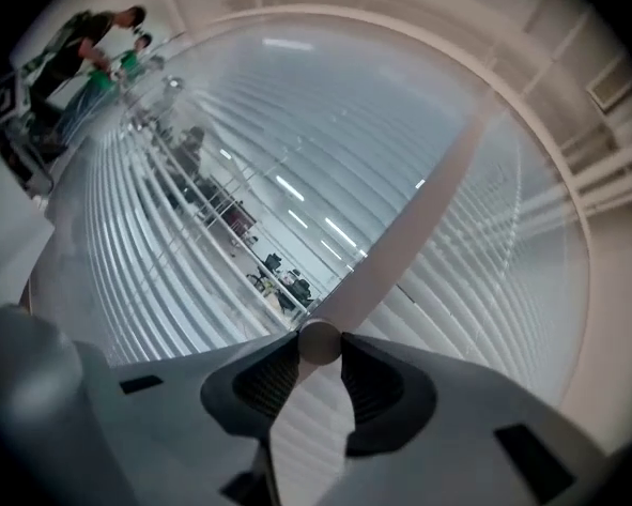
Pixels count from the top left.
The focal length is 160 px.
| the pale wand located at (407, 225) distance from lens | 12 cm. |
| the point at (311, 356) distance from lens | 10 cm. |
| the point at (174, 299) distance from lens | 12 cm. |
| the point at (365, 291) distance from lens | 11 cm. |
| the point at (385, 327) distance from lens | 12 cm. |
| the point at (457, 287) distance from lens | 13 cm. |
